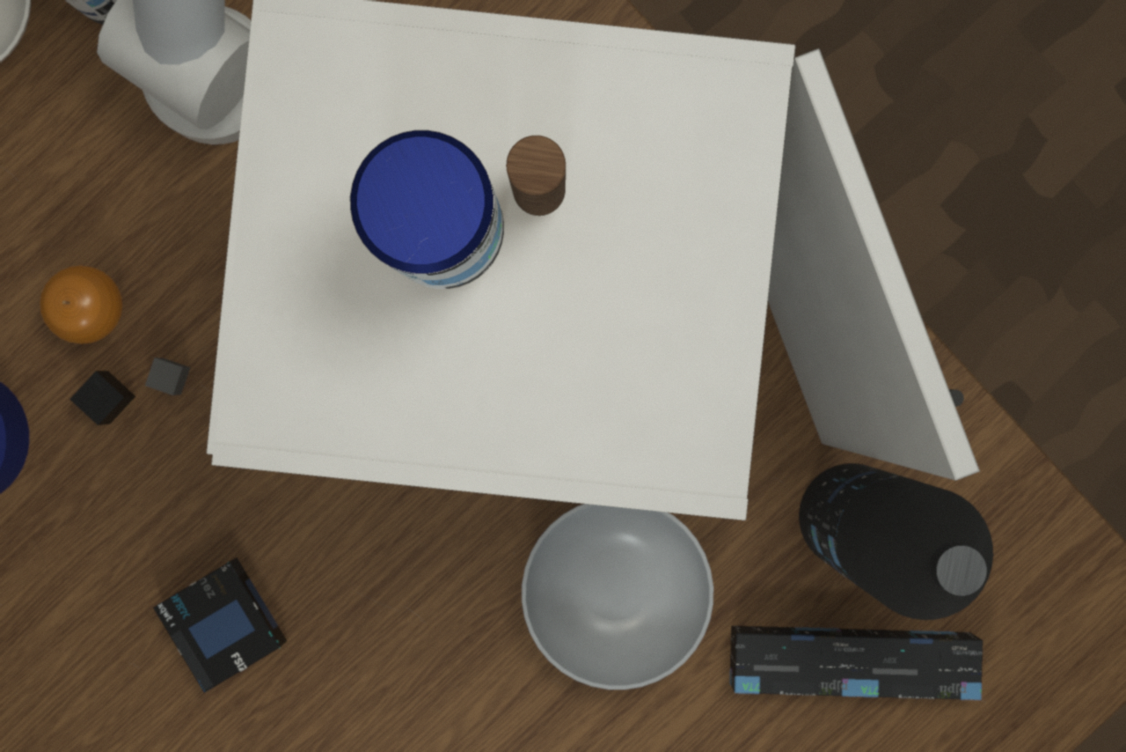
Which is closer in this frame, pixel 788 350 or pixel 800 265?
pixel 800 265

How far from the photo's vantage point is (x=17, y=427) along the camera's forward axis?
1106 millimetres

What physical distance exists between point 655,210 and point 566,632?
0.479m

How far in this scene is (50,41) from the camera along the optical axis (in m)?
1.129

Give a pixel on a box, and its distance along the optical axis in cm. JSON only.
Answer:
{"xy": [220, 624], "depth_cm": 110.2}

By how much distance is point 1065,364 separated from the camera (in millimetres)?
1915

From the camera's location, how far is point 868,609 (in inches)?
44.49

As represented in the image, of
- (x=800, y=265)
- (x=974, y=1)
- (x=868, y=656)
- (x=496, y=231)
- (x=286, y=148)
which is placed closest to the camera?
(x=496, y=231)

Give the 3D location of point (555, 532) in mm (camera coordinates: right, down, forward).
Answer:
(-6, 125, 1096)

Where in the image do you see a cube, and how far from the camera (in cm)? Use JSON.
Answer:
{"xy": [167, 376], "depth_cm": 110.5}

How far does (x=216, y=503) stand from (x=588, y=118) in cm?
54.8

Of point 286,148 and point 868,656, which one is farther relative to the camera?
point 868,656

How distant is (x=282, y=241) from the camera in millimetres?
743

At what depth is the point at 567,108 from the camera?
2.436ft

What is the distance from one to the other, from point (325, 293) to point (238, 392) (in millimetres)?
72

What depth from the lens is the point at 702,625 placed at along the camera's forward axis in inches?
42.50

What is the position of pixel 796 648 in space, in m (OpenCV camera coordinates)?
(0.187, 0.219, 1.094)

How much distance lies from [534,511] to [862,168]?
0.485 m

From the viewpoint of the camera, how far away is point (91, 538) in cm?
113.0
